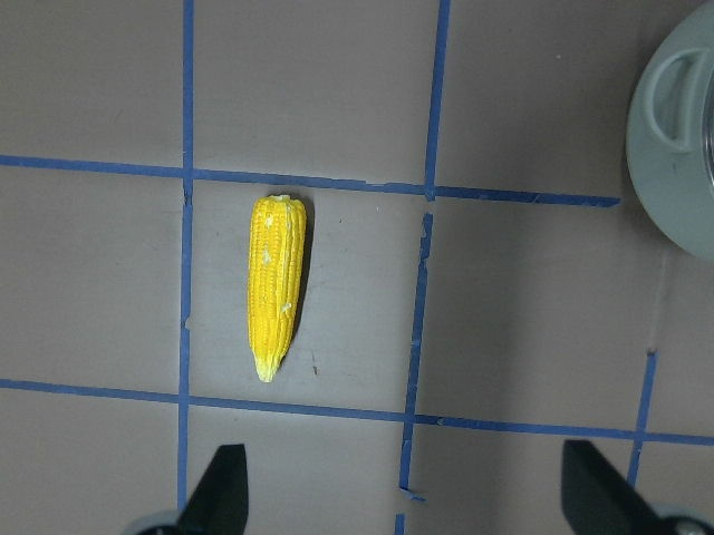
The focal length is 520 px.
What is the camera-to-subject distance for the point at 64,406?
0.551 metres

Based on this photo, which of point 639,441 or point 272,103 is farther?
point 639,441

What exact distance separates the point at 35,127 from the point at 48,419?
30.4cm

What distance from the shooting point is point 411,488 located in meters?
0.557

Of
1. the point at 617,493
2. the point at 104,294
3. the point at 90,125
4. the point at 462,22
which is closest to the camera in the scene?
the point at 617,493

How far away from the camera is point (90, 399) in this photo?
1.799 feet

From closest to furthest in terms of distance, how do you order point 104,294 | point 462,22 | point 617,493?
point 617,493 → point 462,22 → point 104,294

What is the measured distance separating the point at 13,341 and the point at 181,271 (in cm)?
19.6

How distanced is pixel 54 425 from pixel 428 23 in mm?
557

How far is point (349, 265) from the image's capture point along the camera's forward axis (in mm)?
514

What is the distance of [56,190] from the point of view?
0.508 metres

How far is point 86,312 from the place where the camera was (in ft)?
1.742

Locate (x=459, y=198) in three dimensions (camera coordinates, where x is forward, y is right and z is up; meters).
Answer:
(0.497, 0.088, 0.066)

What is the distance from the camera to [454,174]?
0.493m

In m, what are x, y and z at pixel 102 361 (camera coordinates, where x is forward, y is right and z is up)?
(0.541, -0.275, -0.097)

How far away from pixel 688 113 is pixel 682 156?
0.109ft

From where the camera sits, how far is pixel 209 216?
50.9 cm

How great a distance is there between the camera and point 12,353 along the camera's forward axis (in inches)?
21.28

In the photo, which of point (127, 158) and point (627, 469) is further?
point (627, 469)

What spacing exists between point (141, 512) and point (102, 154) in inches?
15.31

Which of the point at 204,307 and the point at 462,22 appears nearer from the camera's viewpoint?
the point at 462,22

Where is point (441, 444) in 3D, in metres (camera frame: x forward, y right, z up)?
(0.547, 0.078, -0.185)

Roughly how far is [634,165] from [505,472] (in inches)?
13.07
